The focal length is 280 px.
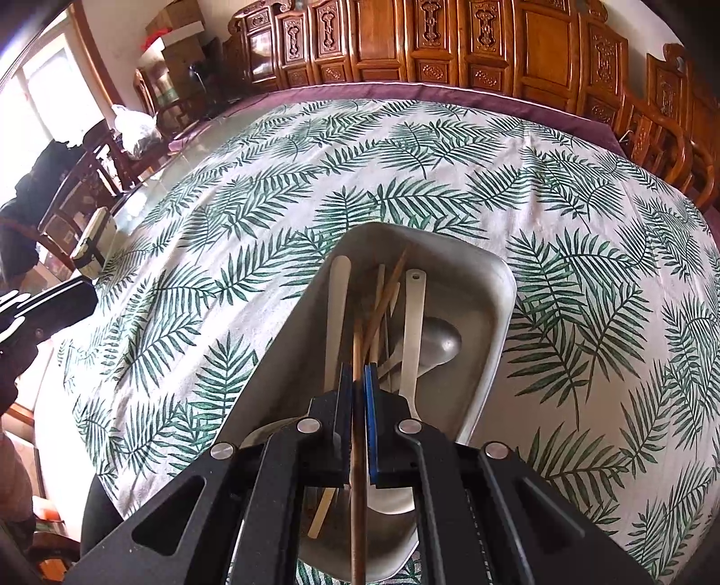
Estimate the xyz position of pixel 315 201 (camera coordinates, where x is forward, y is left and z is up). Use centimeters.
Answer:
(30.5, 5.0, 11.9)

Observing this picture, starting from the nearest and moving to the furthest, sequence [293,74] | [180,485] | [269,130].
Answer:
[180,485]
[269,130]
[293,74]

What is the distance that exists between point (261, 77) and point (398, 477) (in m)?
1.80

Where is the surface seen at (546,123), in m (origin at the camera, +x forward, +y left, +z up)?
(0.568, -0.583, 0.558)

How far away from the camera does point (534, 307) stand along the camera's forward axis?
194 millimetres

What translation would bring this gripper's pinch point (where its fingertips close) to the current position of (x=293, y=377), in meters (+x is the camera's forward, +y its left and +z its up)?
(0.045, 0.044, -0.012)

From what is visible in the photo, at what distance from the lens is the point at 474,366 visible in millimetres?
179

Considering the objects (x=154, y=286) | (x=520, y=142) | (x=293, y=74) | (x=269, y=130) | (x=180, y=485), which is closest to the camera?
(x=180, y=485)

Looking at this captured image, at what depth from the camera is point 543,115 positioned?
0.59 m

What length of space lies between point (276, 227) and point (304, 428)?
0.860 feet

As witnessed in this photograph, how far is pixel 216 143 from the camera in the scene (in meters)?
0.53

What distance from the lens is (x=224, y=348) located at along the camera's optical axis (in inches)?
8.85

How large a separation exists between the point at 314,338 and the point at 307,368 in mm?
21

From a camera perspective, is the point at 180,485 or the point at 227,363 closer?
the point at 180,485

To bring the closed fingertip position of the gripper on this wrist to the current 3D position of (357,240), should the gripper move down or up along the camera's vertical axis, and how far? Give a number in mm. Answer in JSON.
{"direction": "up", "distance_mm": 82}

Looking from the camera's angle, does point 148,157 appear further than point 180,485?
Yes

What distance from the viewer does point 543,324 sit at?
0.18 meters

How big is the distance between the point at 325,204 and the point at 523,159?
0.931 feet

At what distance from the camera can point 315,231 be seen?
27.8 centimetres

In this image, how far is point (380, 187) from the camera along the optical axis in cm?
30.1

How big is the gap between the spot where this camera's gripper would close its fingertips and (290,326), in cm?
6.1

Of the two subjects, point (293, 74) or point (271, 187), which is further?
point (293, 74)

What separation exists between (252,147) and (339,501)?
557mm

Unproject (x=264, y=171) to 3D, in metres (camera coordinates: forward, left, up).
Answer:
(0.376, 0.144, 0.204)

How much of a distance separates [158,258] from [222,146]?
1.111 feet

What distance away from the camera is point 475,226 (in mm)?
247

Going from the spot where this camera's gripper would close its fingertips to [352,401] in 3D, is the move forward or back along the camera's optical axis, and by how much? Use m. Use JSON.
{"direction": "back", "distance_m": 0.032}
